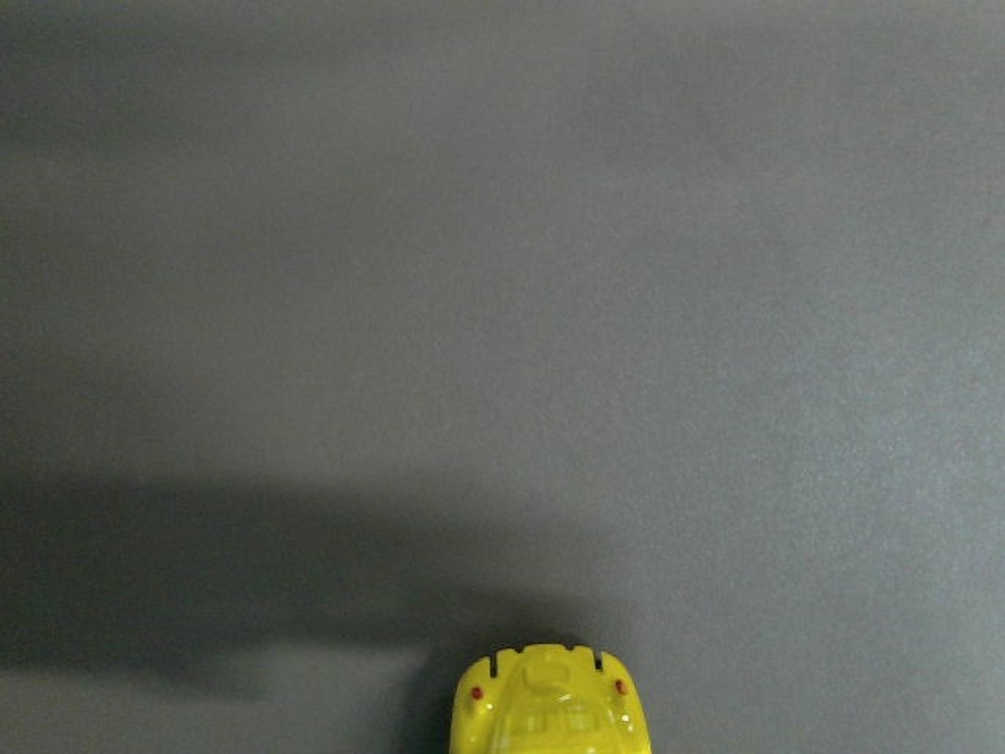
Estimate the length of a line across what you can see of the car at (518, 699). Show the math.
Actual size ≈ 4.3 cm
Edges: (454, 699), (638, 699)
Size in pixels = 638 - 454 = 184 px
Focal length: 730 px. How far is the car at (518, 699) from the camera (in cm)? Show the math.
Depth = focal length * actual size / size in pixels = 730 * 4.3 / 184 = 17.1 cm
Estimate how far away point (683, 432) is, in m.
0.184
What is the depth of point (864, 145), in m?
0.182
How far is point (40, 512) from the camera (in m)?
0.174
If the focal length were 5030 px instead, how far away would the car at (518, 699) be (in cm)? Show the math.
Depth = focal length * actual size / size in pixels = 5030 * 4.3 / 184 = 117.5 cm
